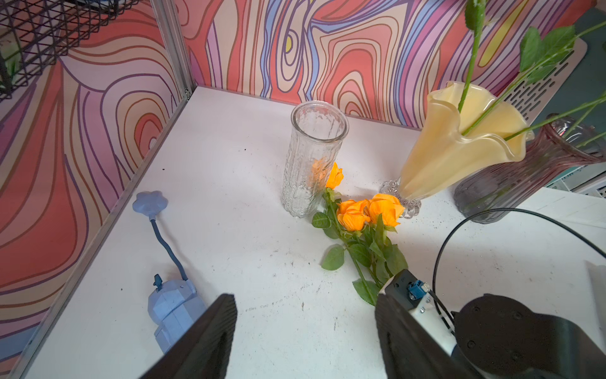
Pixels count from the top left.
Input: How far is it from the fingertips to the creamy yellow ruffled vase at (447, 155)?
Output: The creamy yellow ruffled vase at (447, 155) is 309 millimetres away.
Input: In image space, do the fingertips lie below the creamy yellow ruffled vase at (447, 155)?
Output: Yes.
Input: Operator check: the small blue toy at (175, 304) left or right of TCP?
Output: Looks like left.
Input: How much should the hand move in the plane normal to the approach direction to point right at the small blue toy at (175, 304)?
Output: The sideways and vertical offset from the gripper's axis to the small blue toy at (175, 304) is 160 millimetres left and 154 millimetres down.
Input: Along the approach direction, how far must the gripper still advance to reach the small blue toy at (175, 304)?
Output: 111 millimetres from the fingertips.
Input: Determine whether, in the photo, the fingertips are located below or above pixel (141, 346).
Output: In the photo, the fingertips are above pixel (141, 346).
